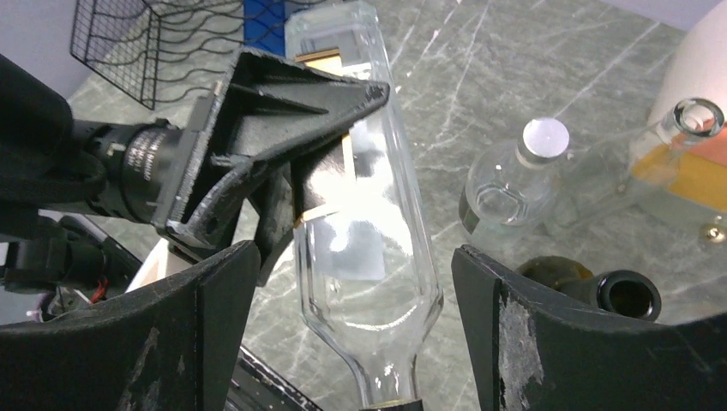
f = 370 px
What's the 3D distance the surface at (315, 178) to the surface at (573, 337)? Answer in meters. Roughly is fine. 0.14
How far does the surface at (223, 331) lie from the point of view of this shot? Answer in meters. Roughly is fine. 0.11
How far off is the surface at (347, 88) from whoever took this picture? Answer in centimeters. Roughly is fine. 19
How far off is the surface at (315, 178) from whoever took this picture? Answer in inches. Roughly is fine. 7
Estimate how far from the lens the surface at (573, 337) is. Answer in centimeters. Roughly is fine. 6
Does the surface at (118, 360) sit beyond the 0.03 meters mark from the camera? yes
